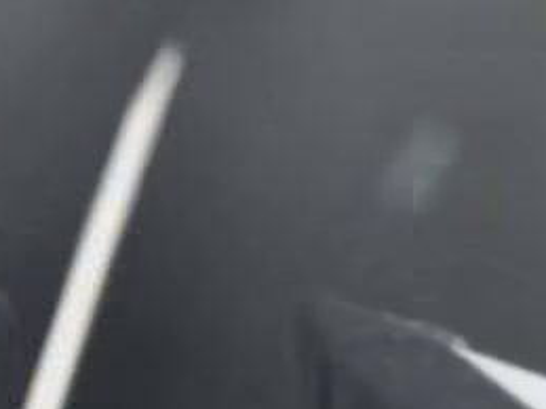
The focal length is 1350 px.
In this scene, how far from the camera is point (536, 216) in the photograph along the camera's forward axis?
51.0 cm

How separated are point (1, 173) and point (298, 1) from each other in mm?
145

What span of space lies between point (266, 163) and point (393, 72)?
0.238ft

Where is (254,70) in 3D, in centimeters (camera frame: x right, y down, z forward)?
(-0.7, -4.9, 49.5)

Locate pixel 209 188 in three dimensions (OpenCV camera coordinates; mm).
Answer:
(-22, -5, 465)

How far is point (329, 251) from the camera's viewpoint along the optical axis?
18.54 inches

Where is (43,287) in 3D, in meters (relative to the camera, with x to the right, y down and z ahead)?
(-0.073, 0.026, 0.422)

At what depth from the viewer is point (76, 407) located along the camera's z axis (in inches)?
16.07

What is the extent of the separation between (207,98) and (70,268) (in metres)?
0.089

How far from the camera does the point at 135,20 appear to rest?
0.486m

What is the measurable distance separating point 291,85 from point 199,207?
0.068 meters

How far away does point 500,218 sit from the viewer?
504mm

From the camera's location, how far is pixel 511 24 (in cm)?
55.7

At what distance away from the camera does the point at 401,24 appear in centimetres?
53.4

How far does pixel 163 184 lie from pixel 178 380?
7.1 centimetres

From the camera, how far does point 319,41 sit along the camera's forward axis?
1.687 feet

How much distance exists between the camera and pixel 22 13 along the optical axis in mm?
469
